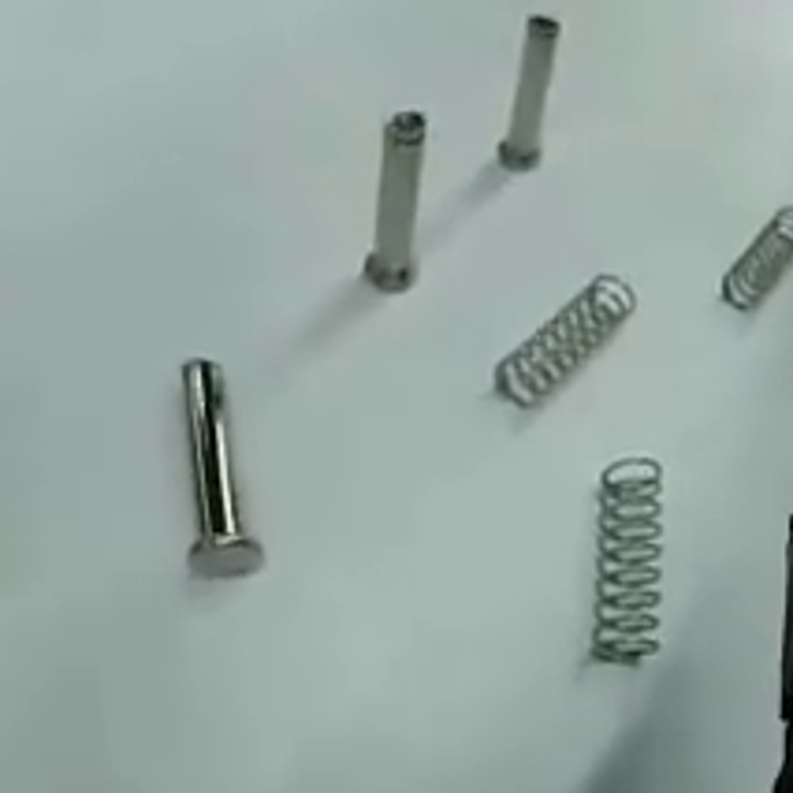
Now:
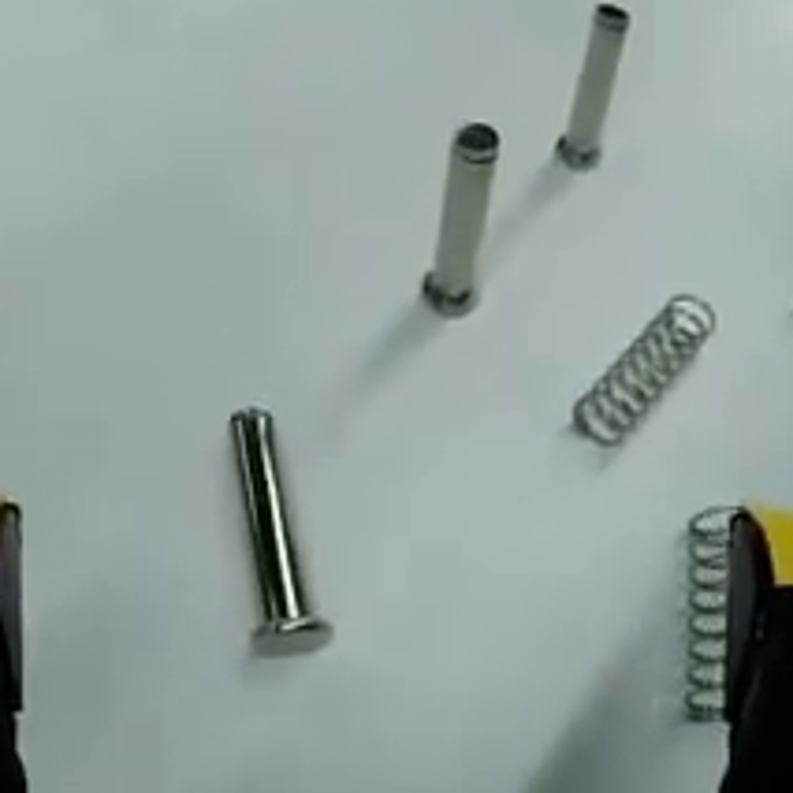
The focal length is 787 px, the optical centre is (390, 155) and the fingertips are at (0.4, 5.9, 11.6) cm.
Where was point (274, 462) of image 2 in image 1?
[218, 405]
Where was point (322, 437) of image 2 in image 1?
[264, 389]
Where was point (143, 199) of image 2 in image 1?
[114, 188]
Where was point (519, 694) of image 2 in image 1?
[438, 623]
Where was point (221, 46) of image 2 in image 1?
[196, 60]
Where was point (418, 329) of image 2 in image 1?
[360, 303]
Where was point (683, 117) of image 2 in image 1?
[624, 127]
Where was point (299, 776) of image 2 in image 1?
[231, 688]
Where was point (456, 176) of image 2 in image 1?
[389, 160]
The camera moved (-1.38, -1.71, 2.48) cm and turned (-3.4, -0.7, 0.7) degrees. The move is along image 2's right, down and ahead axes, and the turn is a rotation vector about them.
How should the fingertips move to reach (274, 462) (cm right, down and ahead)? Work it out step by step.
Match in image 1: (218, 405)
Lens distortion: significant, but it mostly cancels in the depth
With the camera's turn undone = (218, 405) rotated by (3.4, 0.7, -0.7) degrees = (234, 356)
Shift in y = 356 - 462 = -106 px
Pixels from centre = 356 - 155 = 201 px
Depth = (focal length × move down - pixels from centre × move ahead) / shift = (787 × (-1.71) - 201 × 2.48) / (-106) = (-1345.77 - 498.48) / (-106) = -1844.25 / (-106) = 17.4 cm
Right of the camera ≈ -2.8 cm
Down from the camera ≈ 7.3 cm
Offset = (right, down, depth) - fingertips = (-2.8, 7.3, 17.4) - (0.4, 5.9, 11.6) = (-3.2, 1.4, 5.8) cm
Between the fingers? no
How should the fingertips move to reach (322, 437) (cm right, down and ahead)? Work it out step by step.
Match in image 1: (264, 389)
Lens distortion: small
With the camera's turn undone = (264, 389) rotated by (3.4, 0.7, -0.7) degrees = (278, 340)
Shift in y = 340 - 437 = -97 px
Pixels from centre = 340 - 155 = 185 px
Depth = (focal length × move down - pixels from centre × move ahead) / shift = (787 × (-1.71) - 185 × 2.48) / (-97) = (-1345.77 - 458.8) / (-97) = -1804.57 / (-97) = 18.6 cm
Right of the camera ≈ -1.7 cm
Down from the camera ≈ 7.0 cm
Offset = (right, down, depth) - fingertips = (-1.7, 7.0, 18.6) - (0.4, 5.9, 11.6) = (-2.1, 1.1, 7.0) cm
Between the fingers? no
